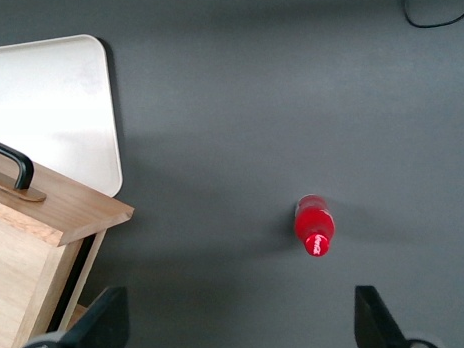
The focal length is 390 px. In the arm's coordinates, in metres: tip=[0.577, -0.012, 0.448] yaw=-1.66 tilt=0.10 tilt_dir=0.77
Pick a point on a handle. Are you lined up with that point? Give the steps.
Handle: pixel (3, 150)
Going straight down, the gripper lands at: (280, 176)
Gap right in the picture ≈ -0.260 m
Gap up in the picture ≈ 0.055 m
Picture right, in the arm's axes = (cos(yaw), sin(yaw)) = (cos(-1.66), sin(-1.66)) = (-0.089, -0.996)
Picture up, in the arm's axes = (-sin(yaw), cos(yaw)) = (0.996, -0.089)
Move = gap right × picture right + gap up × picture up = -0.260 × (-0.089, -0.996) + 0.055 × (0.996, -0.089) = (0.078, 0.254) m
Goal = tip + move = (0.577, -0.012) + (0.078, 0.254) = (0.655, 0.242) m
Distance to move = √(0.078² + 0.254²) = 0.266 m
Lined up (within 0.02 m)? 0.266 ≥ 0.02, so no
